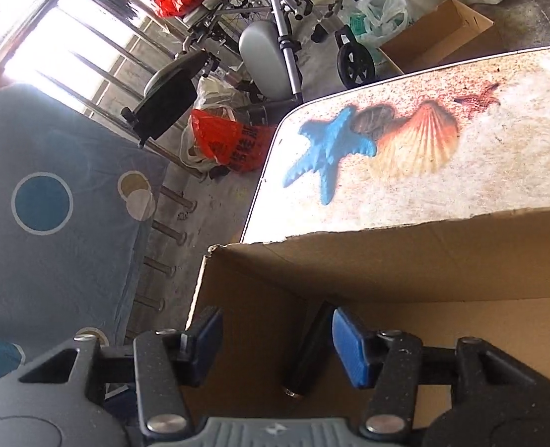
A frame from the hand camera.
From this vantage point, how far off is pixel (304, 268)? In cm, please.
23.9 cm.
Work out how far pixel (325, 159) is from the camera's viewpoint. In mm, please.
395 mm.
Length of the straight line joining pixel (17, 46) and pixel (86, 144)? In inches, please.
20.2 in.
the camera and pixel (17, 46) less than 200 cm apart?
Yes.
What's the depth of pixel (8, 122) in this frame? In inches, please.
39.9 in.
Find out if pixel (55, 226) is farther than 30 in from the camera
Yes.
